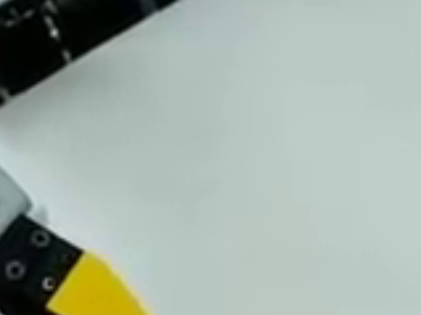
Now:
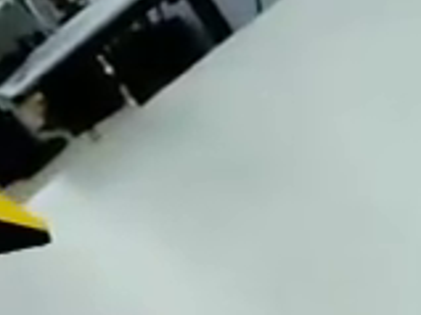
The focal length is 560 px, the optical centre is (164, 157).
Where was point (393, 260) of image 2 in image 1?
[296, 221]
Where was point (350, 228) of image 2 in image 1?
[258, 188]
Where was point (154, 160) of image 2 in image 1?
[78, 111]
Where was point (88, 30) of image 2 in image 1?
out of view
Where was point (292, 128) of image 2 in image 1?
[217, 91]
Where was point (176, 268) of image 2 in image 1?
[80, 212]
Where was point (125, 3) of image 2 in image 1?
out of view
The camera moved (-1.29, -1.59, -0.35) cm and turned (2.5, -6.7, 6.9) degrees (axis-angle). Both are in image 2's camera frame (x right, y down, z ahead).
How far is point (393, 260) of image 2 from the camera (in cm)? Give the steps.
In image 1: (296, 221)
Lens distortion: too large to triangulate
Depth ≈ 21.8 cm
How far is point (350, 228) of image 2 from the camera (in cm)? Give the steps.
In image 1: (258, 188)
Lens distortion: too large to triangulate
Depth ≈ 25.3 cm
